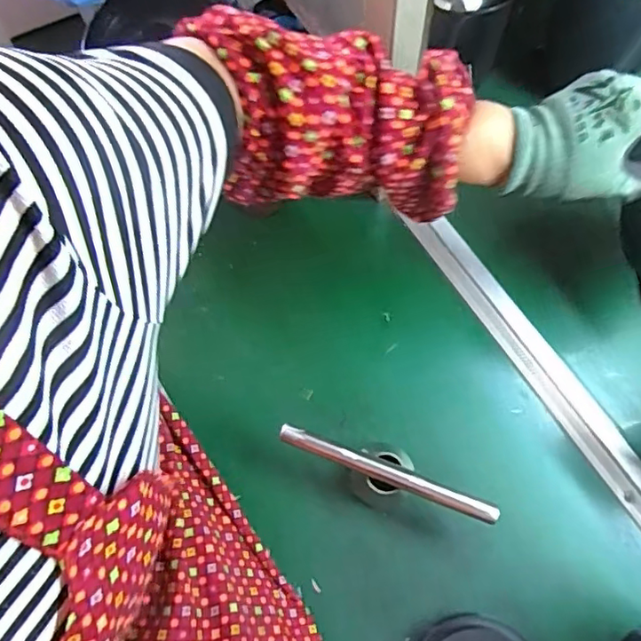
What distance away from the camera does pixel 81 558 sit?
0.273m

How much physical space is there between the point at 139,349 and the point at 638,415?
0.511m

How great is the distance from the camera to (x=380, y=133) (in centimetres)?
37.3

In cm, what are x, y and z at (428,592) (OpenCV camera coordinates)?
(10.1, 25.4, 52.3)

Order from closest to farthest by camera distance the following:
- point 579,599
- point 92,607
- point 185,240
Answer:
point 92,607, point 185,240, point 579,599

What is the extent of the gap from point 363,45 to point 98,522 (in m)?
0.334

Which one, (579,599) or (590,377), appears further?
(590,377)

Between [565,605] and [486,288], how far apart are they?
0.314m

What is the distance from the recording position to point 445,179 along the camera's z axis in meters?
0.389

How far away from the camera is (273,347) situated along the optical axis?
2.015ft

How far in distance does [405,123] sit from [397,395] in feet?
0.985

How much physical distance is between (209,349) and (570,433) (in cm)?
38.8

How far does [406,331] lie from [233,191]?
274 mm

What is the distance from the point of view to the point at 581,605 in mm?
521

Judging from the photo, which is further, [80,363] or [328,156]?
[328,156]

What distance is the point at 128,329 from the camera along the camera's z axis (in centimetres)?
28.6

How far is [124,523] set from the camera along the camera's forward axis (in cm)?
29.9

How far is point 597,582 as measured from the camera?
1.720ft

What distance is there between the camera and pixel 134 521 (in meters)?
0.307

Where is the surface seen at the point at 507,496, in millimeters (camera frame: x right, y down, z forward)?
(184, 173, 550)

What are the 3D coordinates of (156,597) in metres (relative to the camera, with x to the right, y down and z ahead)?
(-0.127, 0.216, 0.435)

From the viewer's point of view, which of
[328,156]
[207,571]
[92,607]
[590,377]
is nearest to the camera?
[92,607]
